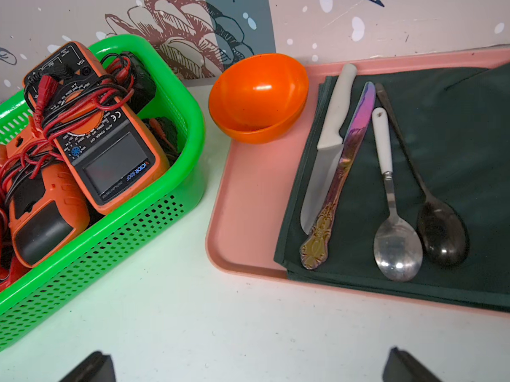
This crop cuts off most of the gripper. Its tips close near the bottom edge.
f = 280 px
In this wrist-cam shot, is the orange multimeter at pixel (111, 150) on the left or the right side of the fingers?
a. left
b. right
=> a. left
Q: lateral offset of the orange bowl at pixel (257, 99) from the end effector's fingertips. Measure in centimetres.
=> right: 1.1 centimetres
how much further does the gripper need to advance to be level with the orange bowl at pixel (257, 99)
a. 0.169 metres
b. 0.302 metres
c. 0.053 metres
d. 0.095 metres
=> b. 0.302 metres
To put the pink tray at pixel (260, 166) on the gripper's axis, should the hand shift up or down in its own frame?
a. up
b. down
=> b. down
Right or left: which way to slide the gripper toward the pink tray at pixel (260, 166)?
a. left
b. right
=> b. right
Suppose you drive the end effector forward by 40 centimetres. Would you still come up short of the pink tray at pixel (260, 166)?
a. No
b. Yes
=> a. No
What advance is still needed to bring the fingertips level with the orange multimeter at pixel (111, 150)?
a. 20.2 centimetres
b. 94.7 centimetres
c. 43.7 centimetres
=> a. 20.2 centimetres
